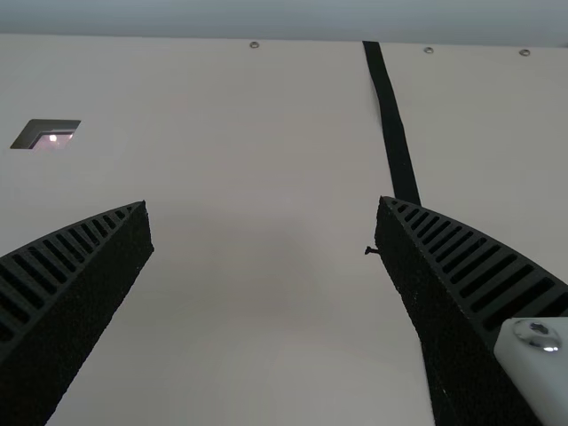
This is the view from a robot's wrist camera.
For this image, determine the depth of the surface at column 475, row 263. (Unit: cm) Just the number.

8.1

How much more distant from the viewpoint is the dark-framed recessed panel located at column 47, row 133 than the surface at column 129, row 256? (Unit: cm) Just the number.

29.4

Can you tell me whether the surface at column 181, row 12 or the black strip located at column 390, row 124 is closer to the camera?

black strip located at column 390, row 124

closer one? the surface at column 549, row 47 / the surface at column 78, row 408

surface at column 78, row 408

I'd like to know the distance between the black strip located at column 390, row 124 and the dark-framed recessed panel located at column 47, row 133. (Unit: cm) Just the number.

40.1

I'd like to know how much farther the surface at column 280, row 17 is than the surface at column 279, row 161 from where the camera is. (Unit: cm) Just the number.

16.9

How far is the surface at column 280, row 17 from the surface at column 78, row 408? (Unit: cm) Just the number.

55.5

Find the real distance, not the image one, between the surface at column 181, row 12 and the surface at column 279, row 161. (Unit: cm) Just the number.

34.8

